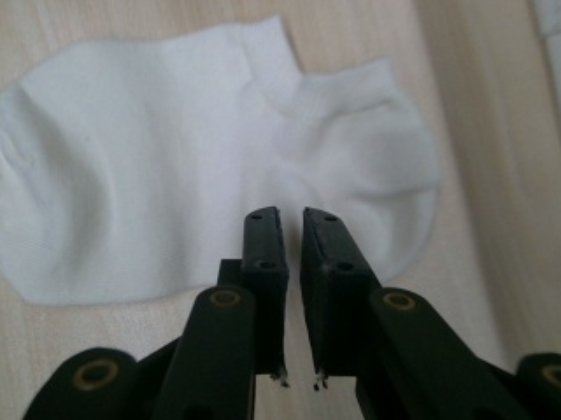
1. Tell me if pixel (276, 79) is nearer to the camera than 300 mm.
yes
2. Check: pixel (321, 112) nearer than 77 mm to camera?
no
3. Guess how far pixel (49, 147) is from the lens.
125 mm
